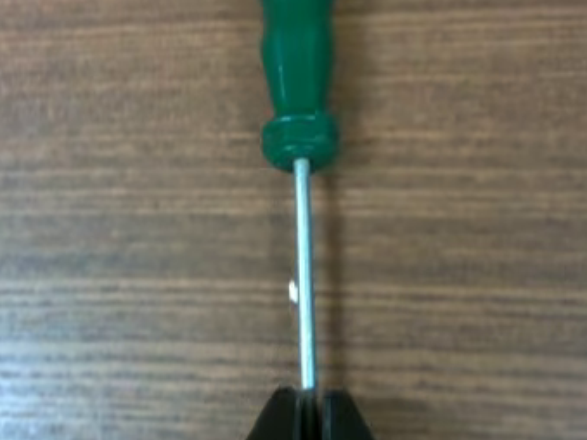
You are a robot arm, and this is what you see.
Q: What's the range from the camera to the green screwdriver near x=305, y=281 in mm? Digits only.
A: 107
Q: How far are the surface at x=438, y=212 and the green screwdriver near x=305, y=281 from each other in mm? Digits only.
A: 31
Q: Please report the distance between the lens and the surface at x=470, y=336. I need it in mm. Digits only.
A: 105
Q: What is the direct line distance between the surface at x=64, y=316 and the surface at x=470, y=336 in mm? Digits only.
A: 80
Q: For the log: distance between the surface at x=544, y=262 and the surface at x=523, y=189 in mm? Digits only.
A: 16
